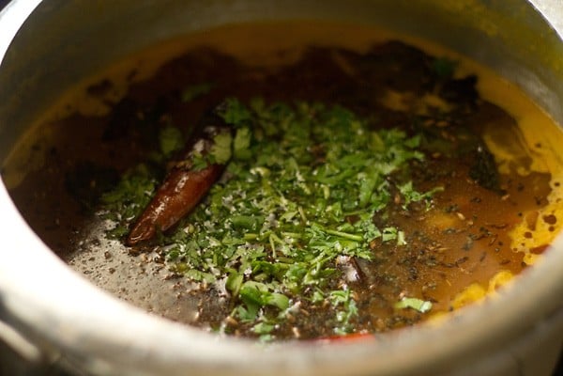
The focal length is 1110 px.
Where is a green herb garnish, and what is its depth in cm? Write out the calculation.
Position in the image: (294, 210)
Edges: (222, 285), (371, 127)
Size in pixels = sqrt((371 - 222)^2 + (285 - 127)^2) = 217 px
Real size: about 6.8 cm
Distance from the camera = focal length * real size / size in pixels = 1110 * 6.8 / 217 = 34.8 cm
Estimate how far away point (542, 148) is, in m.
0.364
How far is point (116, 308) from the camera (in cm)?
26.7
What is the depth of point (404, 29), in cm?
40.3
